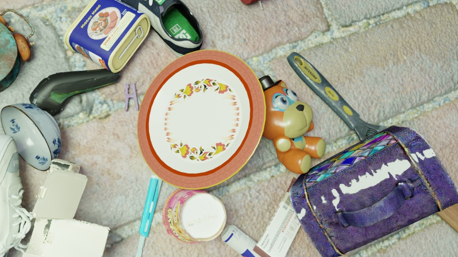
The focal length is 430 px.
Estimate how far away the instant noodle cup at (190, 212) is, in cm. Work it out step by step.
Opposite edges: (162, 215), (226, 215)
True size parallel to the image plane ≈ 10.1 cm
Size in pixels = 226 − 162 = 64 px
Depth = focal length × true size ÷ size in pixels = 430 × 10.1 ÷ 64 = 67.9 cm
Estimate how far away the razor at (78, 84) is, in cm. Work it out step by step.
Opposite edges: (29, 100), (120, 74)
True size parallel to the image plane ≈ 15.5 cm
Size in pixels = √((120 − 29)² + (100 − 74)²) = 95 px
Depth = focal length × true size ÷ size in pixels = 430 × 15.5 ÷ 95 = 70.2 cm
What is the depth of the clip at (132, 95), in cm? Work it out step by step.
Opposite edges: (127, 83), (127, 110)
True size parallel to the image plane ≈ 4.8 cm
Size in pixels = 110 − 83 = 27 px
Depth = focal length × true size ÷ size in pixels = 430 × 4.8 ÷ 27 = 76.4 cm
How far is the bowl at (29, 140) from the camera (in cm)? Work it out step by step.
Opposite edges: (4, 106), (47, 169)
True size parallel to the image plane ≈ 11.7 cm
Size in pixels = √((47 − 4)² + (169 − 106)²) = 76 px
Depth = focal length × true size ÷ size in pixels = 430 × 11.7 ÷ 76 = 66.2 cm
